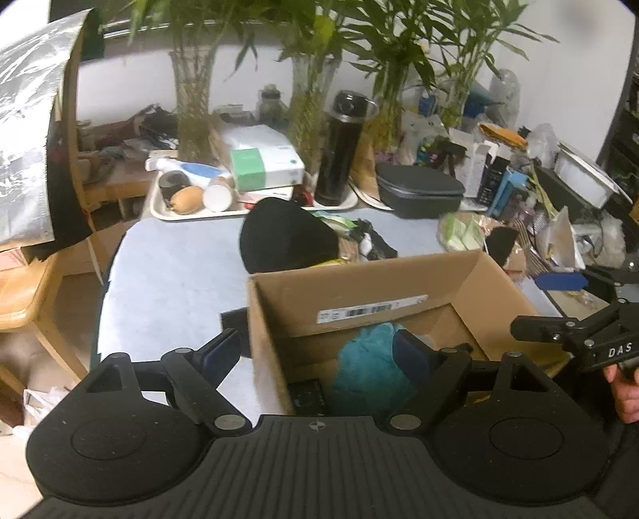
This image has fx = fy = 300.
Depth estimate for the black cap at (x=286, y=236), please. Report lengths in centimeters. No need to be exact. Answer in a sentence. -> From the lens, the black cap at (x=286, y=236) is about 39cm away.
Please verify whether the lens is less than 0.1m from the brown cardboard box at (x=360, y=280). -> no
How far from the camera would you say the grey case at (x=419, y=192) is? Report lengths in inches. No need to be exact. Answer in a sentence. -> From the lens, the grey case at (x=419, y=192) is about 23in away.
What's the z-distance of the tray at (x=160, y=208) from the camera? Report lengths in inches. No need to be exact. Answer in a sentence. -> In this image, the depth of the tray at (x=160, y=208) is roughly 20in.
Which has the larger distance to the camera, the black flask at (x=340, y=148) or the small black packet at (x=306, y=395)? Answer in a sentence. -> Of the black flask at (x=340, y=148) and the small black packet at (x=306, y=395), the one farther from the camera is the black flask.
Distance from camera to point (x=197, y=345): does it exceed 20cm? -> yes
